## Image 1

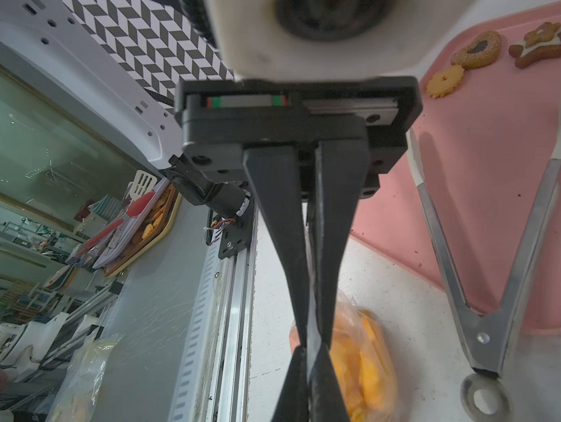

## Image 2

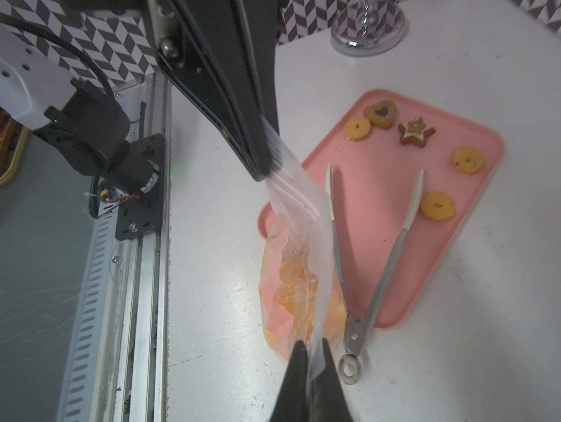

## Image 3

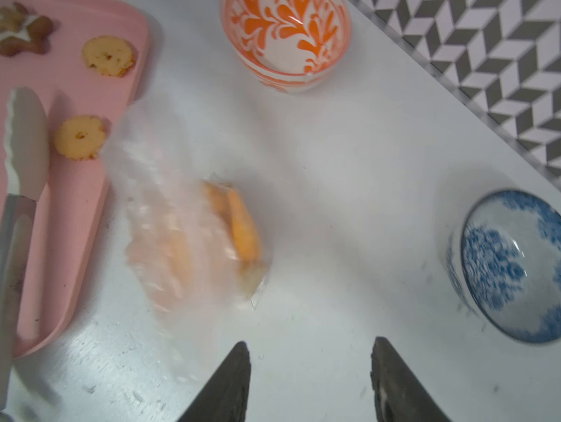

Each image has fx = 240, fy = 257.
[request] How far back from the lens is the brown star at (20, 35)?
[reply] Approximately 24.6 cm
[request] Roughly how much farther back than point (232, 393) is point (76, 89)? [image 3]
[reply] Approximately 17.1 cm
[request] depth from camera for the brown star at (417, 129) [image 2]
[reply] Approximately 33.8 cm
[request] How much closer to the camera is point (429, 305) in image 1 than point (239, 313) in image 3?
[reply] 3.3 cm
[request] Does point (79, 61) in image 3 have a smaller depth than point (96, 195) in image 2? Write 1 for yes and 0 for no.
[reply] 1
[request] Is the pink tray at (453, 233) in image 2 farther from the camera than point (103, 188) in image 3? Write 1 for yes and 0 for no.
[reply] 1
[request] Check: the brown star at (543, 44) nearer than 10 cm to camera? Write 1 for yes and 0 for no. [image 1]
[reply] 0
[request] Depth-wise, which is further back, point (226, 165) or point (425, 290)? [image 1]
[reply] Point (425, 290)
